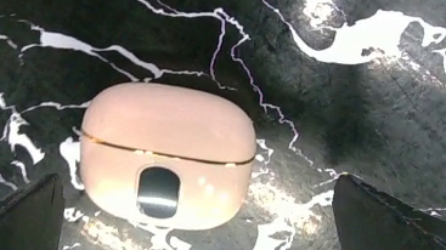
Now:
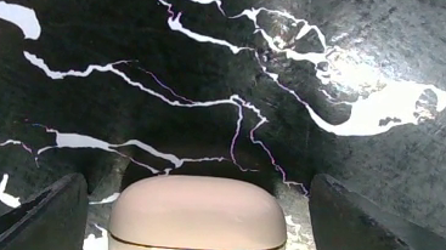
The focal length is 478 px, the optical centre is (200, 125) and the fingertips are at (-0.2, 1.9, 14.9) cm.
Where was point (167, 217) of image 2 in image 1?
[139, 120]
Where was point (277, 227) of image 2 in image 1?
[247, 142]
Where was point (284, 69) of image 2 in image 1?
out of view
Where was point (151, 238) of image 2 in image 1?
[120, 138]
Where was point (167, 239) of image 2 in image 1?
[135, 141]
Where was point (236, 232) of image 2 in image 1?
[205, 142]
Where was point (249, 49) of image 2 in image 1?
out of view
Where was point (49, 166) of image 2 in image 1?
[32, 65]
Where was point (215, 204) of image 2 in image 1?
[187, 113]
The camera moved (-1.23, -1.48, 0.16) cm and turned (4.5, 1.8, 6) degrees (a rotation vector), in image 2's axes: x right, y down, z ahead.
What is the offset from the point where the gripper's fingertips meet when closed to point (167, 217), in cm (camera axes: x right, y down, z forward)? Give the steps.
Same point in image 1: (139, 120)
Lens distortion: small
With the camera's turn undone = (139, 120) rotated by (-4.5, -1.8, -6) degrees = (125, 165)
Parallax in y = 165 - 217 = -52 px
Pixels from centre = 165 - 125 = 40 px
Depth = (focal length × move down - pixels from centre × move ahead) / parallax = (478 × (-1.48) - 40 × 0.16) / (-52) = (-707.44 - 6.4) / (-52) = -713.84 / (-52) = 13.7 cm
Right of the camera = (x - centre x) × depth / focal length = (167 - 200) × 13.7 / 478 = -0.9 cm
Down from the camera = (y - centre y) × depth / focal length = (217 - 125) × 13.7 / 478 = 2.6 cm
Offset = (right, down, depth) - fingertips = (-0.9, 2.6, 13.7) - (-0.2, 1.9, 14.9) = (-0.7, 0.7, -1.2) cm
Would closing now pinch that exact spot? yes
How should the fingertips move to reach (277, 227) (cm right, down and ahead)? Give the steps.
Same point in image 1: (247, 142)
Lens distortion: small
With the camera's turn undone = (247, 142) rotated by (-4.5, -1.8, -6) degrees = (236, 175)
Parallax in y = 175 - 227 = -52 px
Pixels from centre = 175 - 125 = 50 px
Depth = (focal length × move down - pixels from centre × move ahead) / parallax = (478 × (-1.48) - 50 × 0.16) / (-52) = (-707.44 - 8) / (-52) = -715.44 / (-52) = 13.8 cm
Right of the camera = (x - centre x) × depth / focal length = (277 - 200) × 13.8 / 478 = 2.2 cm
Down from the camera = (y - centre y) × depth / focal length = (227 - 125) × 13.8 / 478 = 2.9 cm
Offset = (right, down, depth) - fingertips = (2.2, 2.9, 13.8) - (-0.2, 1.9, 14.9) = (2.4, 1.0, -1.1) cm
Would closing now pinch that exact spot? maybe
